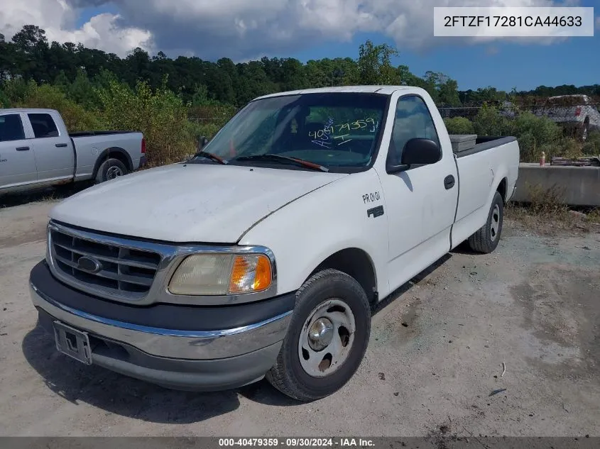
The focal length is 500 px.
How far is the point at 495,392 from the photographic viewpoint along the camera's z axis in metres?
3.26

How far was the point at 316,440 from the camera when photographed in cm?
282

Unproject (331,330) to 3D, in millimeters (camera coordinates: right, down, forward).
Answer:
(200, 666, 3137)

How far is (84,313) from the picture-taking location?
2713 mm

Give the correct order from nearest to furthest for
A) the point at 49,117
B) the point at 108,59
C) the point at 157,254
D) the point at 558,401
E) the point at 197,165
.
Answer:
the point at 157,254 < the point at 558,401 < the point at 197,165 < the point at 49,117 < the point at 108,59

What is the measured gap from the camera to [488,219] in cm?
577

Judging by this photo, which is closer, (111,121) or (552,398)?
(552,398)

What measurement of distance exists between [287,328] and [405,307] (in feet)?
7.20

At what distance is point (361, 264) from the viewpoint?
3.41m

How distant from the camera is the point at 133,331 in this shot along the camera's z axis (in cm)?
251

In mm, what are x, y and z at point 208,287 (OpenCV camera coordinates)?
(-462, 319, 2531)

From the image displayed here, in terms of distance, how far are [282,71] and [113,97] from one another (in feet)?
172

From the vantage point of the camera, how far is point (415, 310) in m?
4.52

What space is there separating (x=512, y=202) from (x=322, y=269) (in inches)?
239

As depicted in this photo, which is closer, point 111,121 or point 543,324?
point 543,324

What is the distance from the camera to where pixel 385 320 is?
170 inches

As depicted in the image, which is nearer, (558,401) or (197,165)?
(558,401)

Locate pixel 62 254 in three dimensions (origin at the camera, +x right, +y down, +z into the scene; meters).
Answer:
(-1.47, 0.18, 3.09)

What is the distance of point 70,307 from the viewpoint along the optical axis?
2.80 metres

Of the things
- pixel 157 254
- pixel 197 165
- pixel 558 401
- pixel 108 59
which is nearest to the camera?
pixel 157 254

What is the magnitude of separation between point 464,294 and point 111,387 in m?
3.27

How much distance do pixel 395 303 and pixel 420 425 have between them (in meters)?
1.79

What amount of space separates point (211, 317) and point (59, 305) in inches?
40.1
